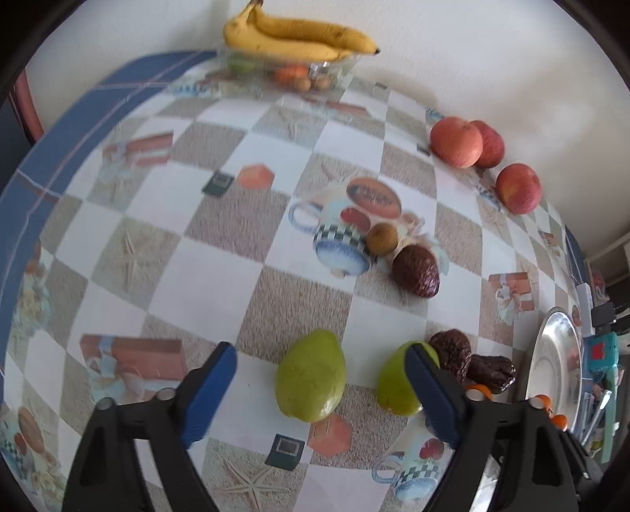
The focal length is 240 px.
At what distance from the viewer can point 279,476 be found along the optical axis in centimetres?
11.3

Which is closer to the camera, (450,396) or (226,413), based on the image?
(450,396)

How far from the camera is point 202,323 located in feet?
0.45

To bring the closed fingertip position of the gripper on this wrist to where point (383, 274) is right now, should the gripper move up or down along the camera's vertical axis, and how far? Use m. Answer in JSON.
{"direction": "up", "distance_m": 0.037}

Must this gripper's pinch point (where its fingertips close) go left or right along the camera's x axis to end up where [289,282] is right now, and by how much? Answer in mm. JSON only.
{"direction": "left", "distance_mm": 19}

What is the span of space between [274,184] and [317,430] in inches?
7.08

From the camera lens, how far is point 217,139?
18.3 cm

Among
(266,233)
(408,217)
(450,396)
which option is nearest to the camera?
(450,396)

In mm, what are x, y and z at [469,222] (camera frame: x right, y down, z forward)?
(160, -58, 217)

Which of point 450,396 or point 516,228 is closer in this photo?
point 450,396

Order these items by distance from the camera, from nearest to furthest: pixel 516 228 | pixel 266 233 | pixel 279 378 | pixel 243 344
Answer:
pixel 279 378 → pixel 243 344 → pixel 266 233 → pixel 516 228

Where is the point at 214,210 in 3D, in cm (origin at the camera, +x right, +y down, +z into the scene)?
(-7.7, -4.9, 16.3)

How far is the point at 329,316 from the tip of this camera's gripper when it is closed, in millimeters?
30

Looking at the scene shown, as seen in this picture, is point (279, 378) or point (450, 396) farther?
point (279, 378)

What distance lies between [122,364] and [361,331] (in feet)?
0.54

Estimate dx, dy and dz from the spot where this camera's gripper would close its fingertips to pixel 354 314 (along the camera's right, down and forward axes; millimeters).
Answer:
(25, -9, 32)

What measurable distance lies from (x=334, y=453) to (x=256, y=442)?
0.166 feet

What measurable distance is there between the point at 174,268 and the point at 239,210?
0.06 m

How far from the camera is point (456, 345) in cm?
14.1

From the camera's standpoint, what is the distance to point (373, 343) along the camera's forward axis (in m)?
0.16

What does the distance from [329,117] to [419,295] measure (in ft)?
0.69

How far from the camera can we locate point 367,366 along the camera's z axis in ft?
0.50

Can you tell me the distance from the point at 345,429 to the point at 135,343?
148 mm

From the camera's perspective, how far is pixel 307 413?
0.11 m

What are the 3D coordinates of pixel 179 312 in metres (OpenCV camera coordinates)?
(-0.089, 0.023, 0.135)

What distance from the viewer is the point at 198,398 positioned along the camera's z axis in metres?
0.07

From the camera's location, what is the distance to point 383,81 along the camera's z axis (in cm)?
29.5
